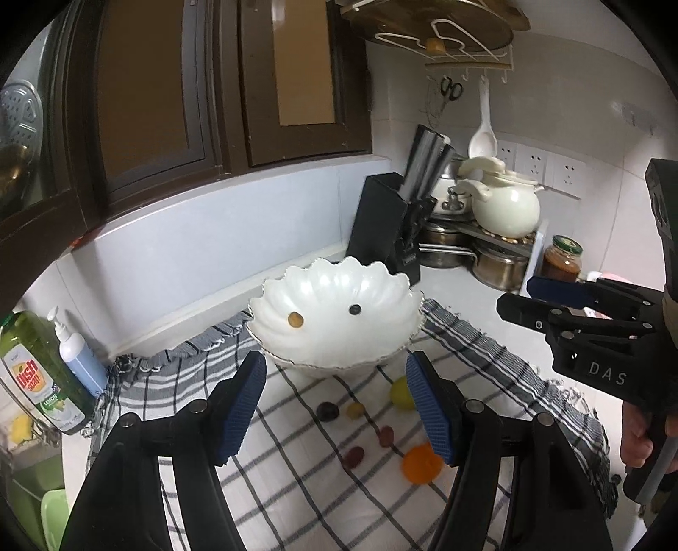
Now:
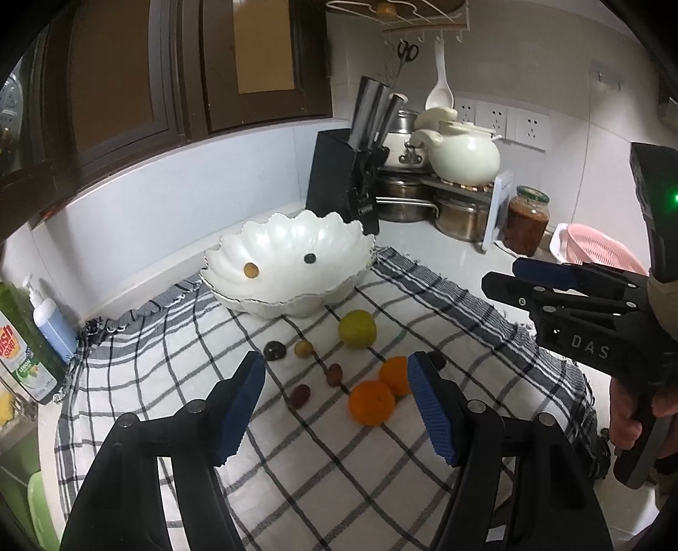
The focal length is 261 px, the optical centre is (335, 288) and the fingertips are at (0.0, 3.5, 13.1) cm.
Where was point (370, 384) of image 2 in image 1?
[421, 449]
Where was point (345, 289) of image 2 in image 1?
[400, 354]
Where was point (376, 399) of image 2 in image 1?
[427, 462]
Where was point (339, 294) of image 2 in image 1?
[393, 358]
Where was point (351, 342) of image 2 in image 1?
[401, 403]
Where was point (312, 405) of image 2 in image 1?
[365, 464]
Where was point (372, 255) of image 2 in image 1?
[422, 317]
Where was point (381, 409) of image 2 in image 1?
[430, 470]
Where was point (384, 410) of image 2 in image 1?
[433, 471]
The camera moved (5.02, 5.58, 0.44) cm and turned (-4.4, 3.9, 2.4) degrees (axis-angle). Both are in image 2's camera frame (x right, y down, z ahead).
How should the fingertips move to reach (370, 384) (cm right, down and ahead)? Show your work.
Match in image 1: (421, 449)
Lens distortion: too large to triangulate
Depth by eye ≈ 24.2 cm
Right of the camera ≈ 3.4 cm
Down from the camera ≈ 9.4 cm
From the fingertips = (right, down, depth) − fingertips = (3.4, 9.4, 24.2) − (0.0, 3.5, 13.1) = (3.4, 5.9, 11.1) cm
Would the fingertips close on that exact spot? no
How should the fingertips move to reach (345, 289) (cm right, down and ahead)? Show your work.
Match in image 1: (400, 354)
Lens distortion: small
Without the rotation = (400, 354) rotated by (4.4, -3.9, -2.4) degrees = (383, 330)
Shift in y = 330 − 289 = 41 px
Pixels from centre = 330 − 288 = 42 px
Depth = (focal length × move down − pixels from centre × move ahead) / shift = (261 × 5.58 − 42 × 0.44) / 41 = (1456.38 − 18.48) / 41 = 1437.9 / 41 = 35.1 cm
Right of the camera = (x − centre x) × depth / focal length = (345 − 335) × 35.1 / 261 = 1.3 cm
Down from the camera = (y − centre y) × depth / focal length = (289 − 288) × 35.1 / 261 = 0.1 cm
From the fingertips = (right, down, depth) − fingertips = (1.3, 0.1, 35.1) − (0.0, 3.5, 13.1) = (1.3, -3.4, 22.0) cm
Would the fingertips close on that exact spot? no
